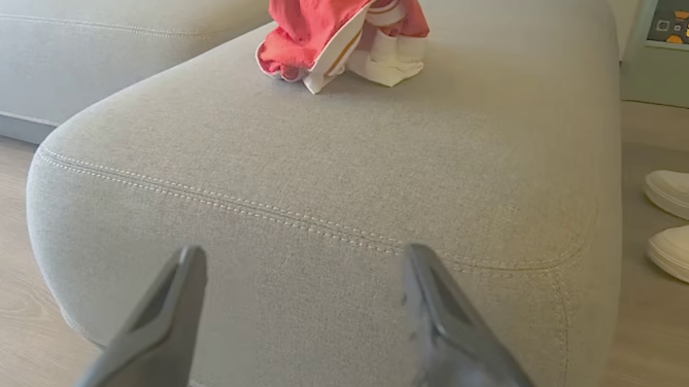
dist the surface at <73, 303> to the surface at <550, 340>: 49 centimetres
distance between the surface at <645, 298> and the surface at <112, 297>: 79 centimetres
farther of the surface at <645, 298> and the surface at <151, 184>: the surface at <645, 298>
est. distance the surface at <655, 127> to the surface at <312, 244>: 132 centimetres
camera-nearest of the surface at <655, 127> and the surface at <550, 340>: the surface at <550, 340>
the surface at <112, 297> distance to camera: 51 centimetres
